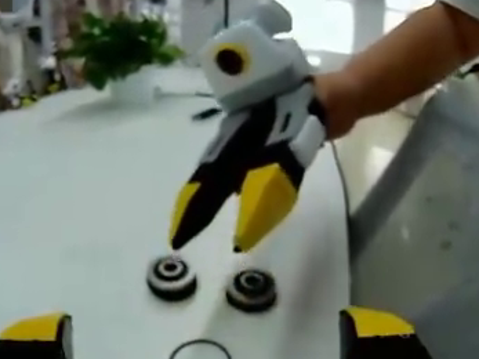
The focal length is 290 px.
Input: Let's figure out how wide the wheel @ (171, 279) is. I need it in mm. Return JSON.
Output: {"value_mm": 38}
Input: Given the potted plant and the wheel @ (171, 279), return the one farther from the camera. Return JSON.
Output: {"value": "potted plant"}
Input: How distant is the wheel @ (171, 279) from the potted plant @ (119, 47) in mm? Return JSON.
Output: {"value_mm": 719}
